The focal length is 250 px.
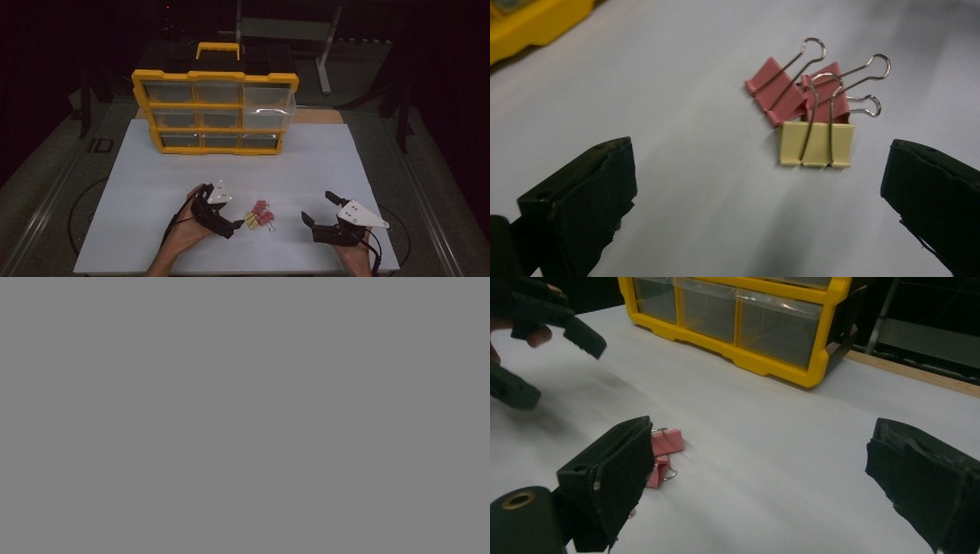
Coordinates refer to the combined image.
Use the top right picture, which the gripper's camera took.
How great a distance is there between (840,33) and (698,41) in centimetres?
12.6

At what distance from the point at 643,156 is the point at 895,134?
6.73 inches

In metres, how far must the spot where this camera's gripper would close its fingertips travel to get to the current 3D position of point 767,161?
0.05

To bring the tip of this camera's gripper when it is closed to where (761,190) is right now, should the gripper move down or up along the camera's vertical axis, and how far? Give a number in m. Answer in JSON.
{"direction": "down", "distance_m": 0.024}

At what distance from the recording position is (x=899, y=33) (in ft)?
0.74

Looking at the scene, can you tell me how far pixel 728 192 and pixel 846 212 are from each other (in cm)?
7.0

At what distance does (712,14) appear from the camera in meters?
0.23

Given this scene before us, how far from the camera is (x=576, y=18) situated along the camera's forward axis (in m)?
0.21

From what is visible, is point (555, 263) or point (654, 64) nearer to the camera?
point (555, 263)

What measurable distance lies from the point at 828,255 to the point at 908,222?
69mm

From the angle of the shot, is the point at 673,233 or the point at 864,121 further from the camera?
the point at 864,121

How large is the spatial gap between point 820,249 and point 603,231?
113mm

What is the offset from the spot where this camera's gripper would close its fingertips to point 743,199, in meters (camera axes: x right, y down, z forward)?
(-0.005, 0.028, 0.035)

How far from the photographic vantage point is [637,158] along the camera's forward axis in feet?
0.52

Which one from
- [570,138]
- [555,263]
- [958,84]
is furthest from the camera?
[958,84]

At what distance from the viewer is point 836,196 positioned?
15.1 cm

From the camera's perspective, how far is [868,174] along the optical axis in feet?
0.52

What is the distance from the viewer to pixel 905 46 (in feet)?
0.71

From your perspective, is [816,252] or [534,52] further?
[534,52]

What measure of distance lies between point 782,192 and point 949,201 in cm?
9.2

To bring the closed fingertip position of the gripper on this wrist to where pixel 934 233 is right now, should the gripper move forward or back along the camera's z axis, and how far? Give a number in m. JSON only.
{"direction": "back", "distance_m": 0.043}

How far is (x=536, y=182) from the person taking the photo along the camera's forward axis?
0.15 m

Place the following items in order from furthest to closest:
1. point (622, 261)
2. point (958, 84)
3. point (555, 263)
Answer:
1. point (958, 84)
2. point (622, 261)
3. point (555, 263)

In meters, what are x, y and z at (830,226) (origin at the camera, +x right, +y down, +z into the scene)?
(0.054, 0.050, 0.143)

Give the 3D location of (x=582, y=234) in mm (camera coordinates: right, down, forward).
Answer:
(-38, 24, 62)

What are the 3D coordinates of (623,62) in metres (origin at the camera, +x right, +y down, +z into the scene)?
(-0.088, -0.060, 0.197)

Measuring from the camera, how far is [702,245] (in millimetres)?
136
